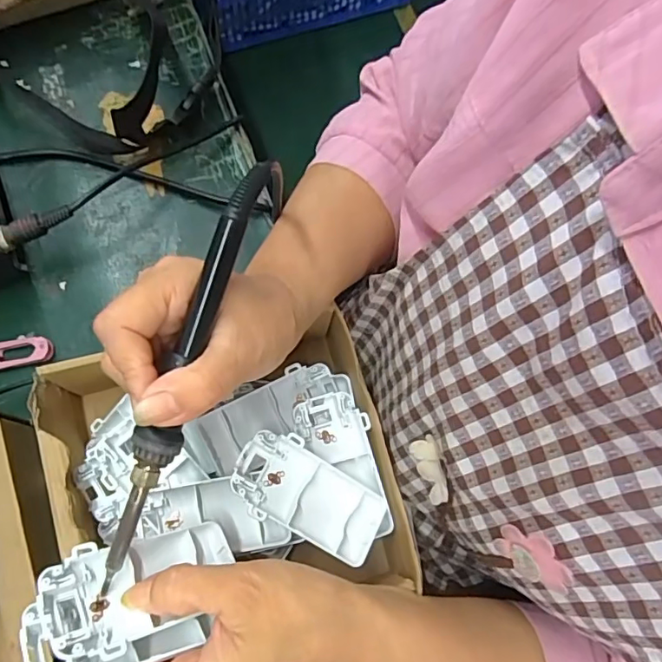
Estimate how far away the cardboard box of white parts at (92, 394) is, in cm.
34.7
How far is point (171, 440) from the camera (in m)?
0.237
